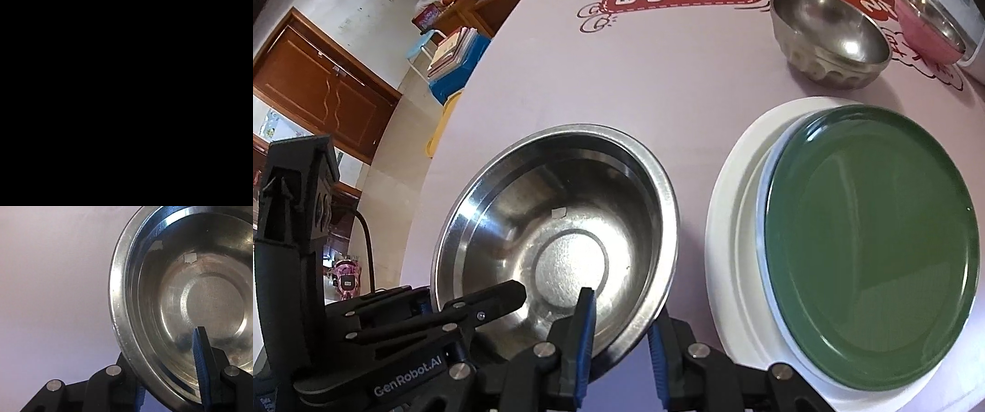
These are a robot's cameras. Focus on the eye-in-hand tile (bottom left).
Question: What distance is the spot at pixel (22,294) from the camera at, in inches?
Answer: ~5.7 inches

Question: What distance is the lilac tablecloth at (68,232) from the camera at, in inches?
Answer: ~5.9 inches

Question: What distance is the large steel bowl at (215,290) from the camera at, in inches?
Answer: ~5.5 inches

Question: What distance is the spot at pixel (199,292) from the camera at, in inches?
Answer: ~5.5 inches

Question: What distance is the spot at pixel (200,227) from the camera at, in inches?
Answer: ~5.0 inches

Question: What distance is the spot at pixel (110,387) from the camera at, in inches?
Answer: ~3.0 inches

